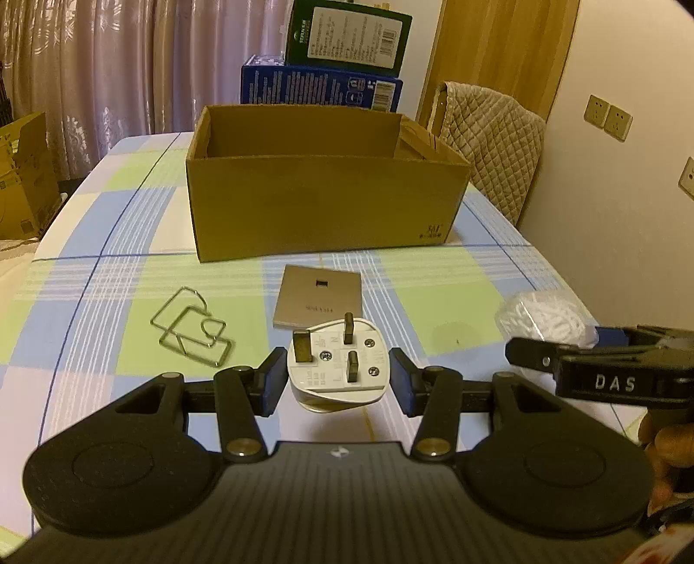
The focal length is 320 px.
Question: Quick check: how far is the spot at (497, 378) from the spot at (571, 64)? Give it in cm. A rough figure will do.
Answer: 116

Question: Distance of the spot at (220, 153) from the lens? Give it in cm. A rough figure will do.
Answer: 47

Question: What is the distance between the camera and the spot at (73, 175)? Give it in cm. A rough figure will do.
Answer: 126

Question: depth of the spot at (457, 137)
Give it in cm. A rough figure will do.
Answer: 76

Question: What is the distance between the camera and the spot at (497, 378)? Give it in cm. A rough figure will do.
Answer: 9

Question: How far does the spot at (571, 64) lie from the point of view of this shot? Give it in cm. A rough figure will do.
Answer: 67

